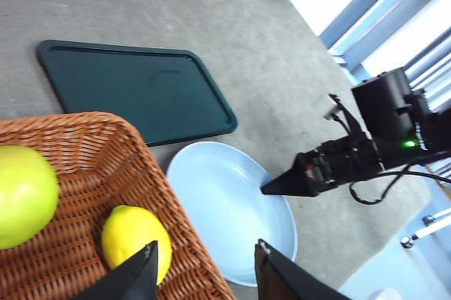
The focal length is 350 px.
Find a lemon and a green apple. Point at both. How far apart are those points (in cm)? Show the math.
Lemon: pixel (132, 227), depth: about 31.0 cm
Green apple: pixel (5, 186), depth: about 24.8 cm
Gap across the image: about 8.4 cm
Depth gap = 31.0 - 24.8 = 6.2 cm
Straight-line distance = sqrt(gap across the image^2 + depth gap^2) = sqrt(8.4^2 + 6.2^2) = 10.4 cm
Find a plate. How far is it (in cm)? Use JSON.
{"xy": [216, 180], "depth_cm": 48.9}
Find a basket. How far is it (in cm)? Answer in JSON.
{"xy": [107, 169], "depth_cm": 37.6}
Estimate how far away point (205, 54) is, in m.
0.646
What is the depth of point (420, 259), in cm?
233.0
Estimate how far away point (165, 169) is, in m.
0.451
